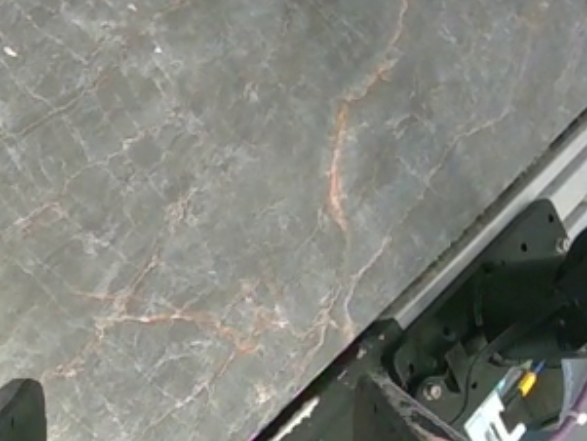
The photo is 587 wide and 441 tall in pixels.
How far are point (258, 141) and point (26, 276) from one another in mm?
155

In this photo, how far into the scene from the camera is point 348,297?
19.23 inches

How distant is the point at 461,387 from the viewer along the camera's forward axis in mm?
523

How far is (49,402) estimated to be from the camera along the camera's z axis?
36.3 centimetres

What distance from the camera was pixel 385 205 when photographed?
52.1cm

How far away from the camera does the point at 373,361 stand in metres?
0.493

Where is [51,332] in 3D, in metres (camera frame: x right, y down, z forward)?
(-0.109, 0.050, 0.369)

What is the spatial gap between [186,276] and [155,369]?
0.050 m

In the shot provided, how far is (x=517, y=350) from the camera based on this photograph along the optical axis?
0.521 m

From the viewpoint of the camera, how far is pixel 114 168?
1.325ft

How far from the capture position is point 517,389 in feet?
1.863

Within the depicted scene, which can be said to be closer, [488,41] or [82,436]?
[82,436]

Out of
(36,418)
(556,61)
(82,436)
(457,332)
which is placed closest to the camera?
(36,418)

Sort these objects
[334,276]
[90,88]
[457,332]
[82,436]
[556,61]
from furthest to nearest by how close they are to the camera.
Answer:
[556,61] > [457,332] > [334,276] > [90,88] > [82,436]

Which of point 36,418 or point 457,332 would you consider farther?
point 457,332

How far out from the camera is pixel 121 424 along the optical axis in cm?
38.4

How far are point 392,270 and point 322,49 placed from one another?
0.448 feet

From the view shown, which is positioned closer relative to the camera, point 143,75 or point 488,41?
point 143,75

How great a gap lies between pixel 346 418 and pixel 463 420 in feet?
0.294

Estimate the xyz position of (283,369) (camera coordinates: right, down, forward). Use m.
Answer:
(-0.006, 0.080, 0.450)

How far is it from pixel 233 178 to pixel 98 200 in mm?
81

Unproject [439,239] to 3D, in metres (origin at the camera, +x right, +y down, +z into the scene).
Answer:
(0.091, 0.013, 0.548)

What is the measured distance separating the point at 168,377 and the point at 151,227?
7.4 centimetres
